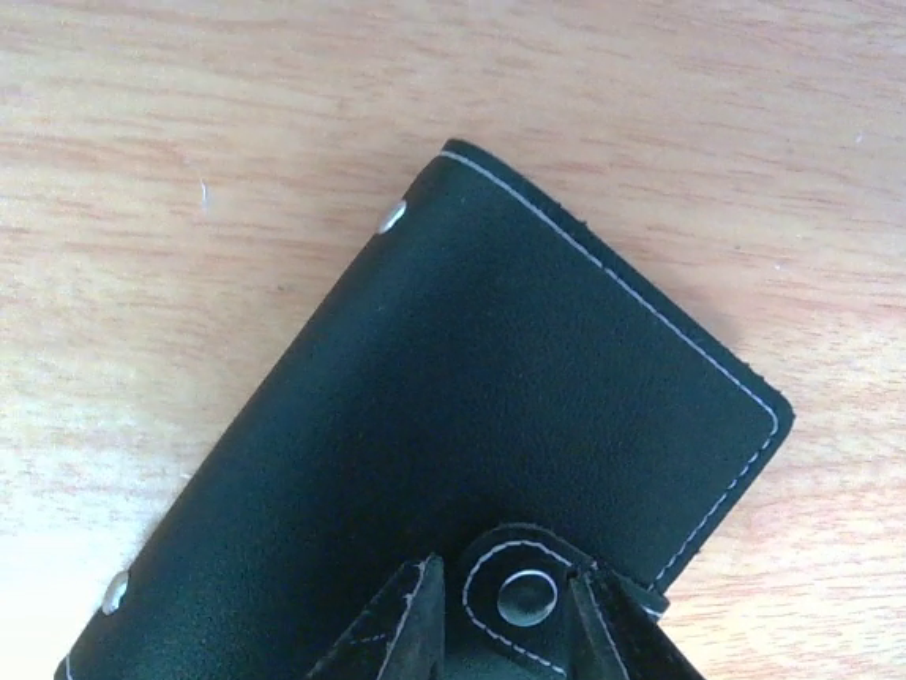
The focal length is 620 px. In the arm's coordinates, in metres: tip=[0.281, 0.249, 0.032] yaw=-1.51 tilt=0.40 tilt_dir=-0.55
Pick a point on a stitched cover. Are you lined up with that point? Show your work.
Stitched cover: at (490, 374)
Going straight down, the gripper lands at: (504, 593)
Error right in the image ~ -0.002 m
Error up in the image ~ 0.034 m
Image right, in the arm's axes = (cos(yaw), sin(yaw)) = (cos(-1.51), sin(-1.51)) = (0.061, -0.998)
Image up, in the arm's axes = (-sin(yaw), cos(yaw)) = (0.998, 0.061)
Move = error right * image right + error up * image up = -0.002 * (0.061, -0.998) + 0.034 * (0.998, 0.061) = (0.034, 0.004) m
Target = tip + move = (0.281, 0.249) + (0.034, 0.004) = (0.315, 0.253) m
Distance to move = sqrt(0.034**2 + 0.004**2) = 0.034 m
Lined up (within 0.02 m)? 0.034 >= 0.02, so no
